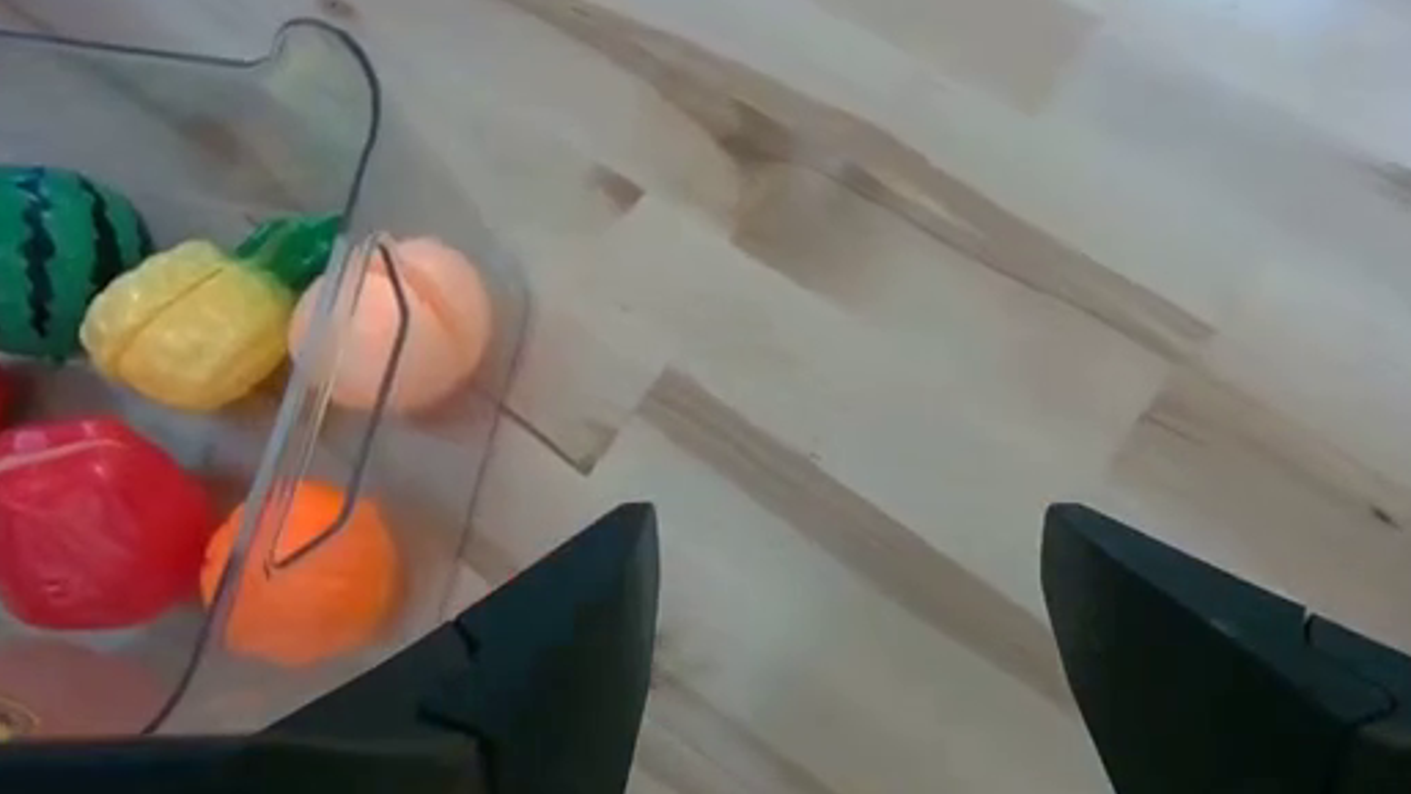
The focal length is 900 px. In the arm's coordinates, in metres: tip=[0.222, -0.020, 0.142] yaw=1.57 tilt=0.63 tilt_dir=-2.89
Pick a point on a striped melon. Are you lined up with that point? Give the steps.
Striped melon: pixel (28, 254)
Going straight down, the gripper lands at: (925, 584)
Offset right in the picture ≈ -0.266 m
Offset up in the picture ≈ 0.098 m
Picture right, in the arm's axes = (cos(yaw), sin(yaw)) = (cos(1.57), sin(1.57)) = (0.001, 1.000)
Picture up, in the arm's axes = (-sin(yaw), cos(yaw)) = (-1.000, 0.001)
Move = offset right × picture right + offset up × picture up = -0.266 × (0.001, 1.000) + 0.098 × (-1.000, 0.001) = (-0.098, -0.266) m
Target = tip + move = (0.222, -0.020) + (-0.098, -0.266) = (0.124, -0.286) m
Length of the move = √((-0.098)² + (-0.266)²) = 0.283 m
Lined up (within 0.02 m)? 0.283 ≥ 0.02, so no
